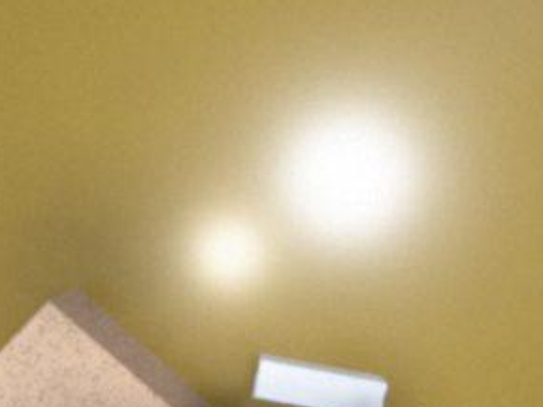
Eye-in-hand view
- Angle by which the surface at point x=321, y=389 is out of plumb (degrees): 90
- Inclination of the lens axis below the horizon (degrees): 87
